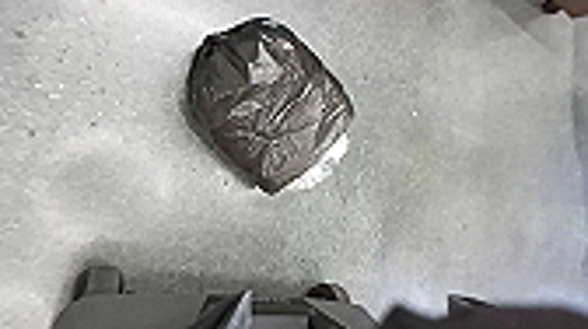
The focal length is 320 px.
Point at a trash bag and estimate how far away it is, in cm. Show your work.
Position in the image: (271, 106)
Edges: (206, 37), (323, 163)
Span in the image = √((323 - 206)² + (163 - 37)²) = 172 px
Actual span ≈ 36.1 cm
Depth = focal length · actual span / span in the image = 320 · 36.1 / 172 = 67.2 cm
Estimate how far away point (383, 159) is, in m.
1.071
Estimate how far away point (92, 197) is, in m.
0.642
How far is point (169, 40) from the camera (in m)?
0.706
